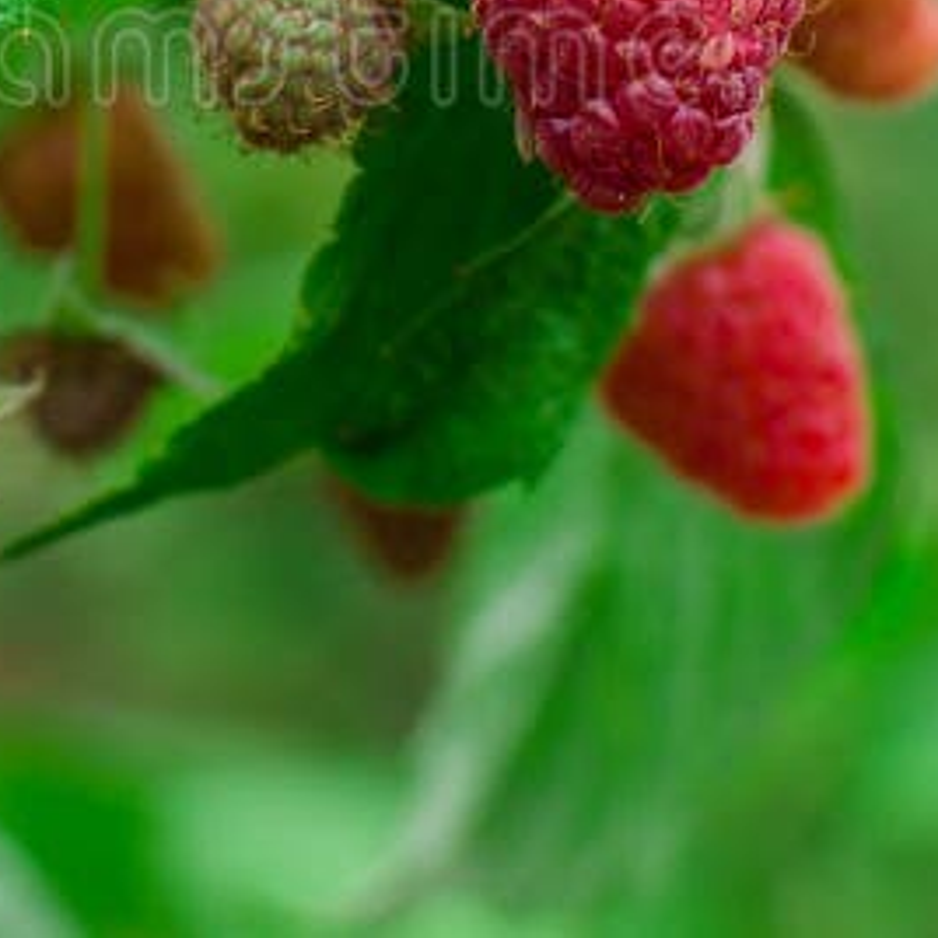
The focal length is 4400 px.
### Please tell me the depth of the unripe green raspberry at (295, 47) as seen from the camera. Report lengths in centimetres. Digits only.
24.3

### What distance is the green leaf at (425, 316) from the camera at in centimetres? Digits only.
25.3

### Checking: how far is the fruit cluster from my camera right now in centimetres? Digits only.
24.3

